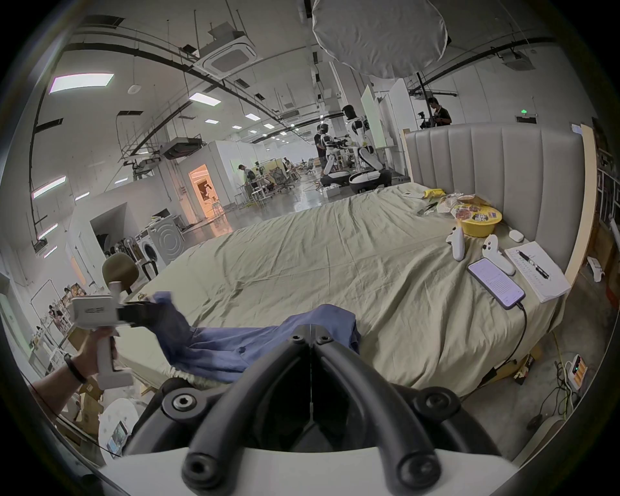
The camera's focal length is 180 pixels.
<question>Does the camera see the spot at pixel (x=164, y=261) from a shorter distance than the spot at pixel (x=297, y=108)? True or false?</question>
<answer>True</answer>
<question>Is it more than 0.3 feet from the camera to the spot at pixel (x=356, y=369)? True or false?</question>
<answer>False</answer>
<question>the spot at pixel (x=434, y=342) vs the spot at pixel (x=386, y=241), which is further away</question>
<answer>Of the spot at pixel (x=434, y=342) and the spot at pixel (x=386, y=241), the one farther from the camera is the spot at pixel (x=386, y=241).</answer>
